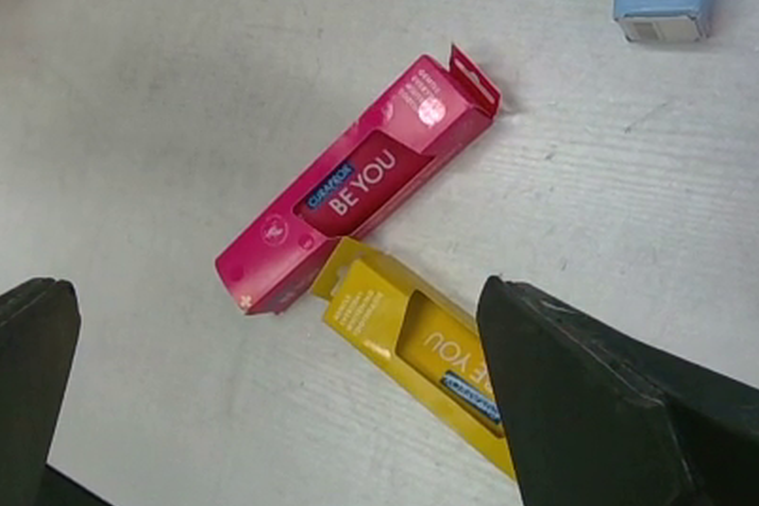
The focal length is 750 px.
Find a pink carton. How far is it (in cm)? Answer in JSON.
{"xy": [437, 110], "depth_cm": 35.1}
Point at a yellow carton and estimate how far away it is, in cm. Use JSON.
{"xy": [386, 308], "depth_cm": 35.4}
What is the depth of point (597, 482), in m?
0.097
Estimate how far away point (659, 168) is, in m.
0.326
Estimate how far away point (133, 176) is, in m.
0.494
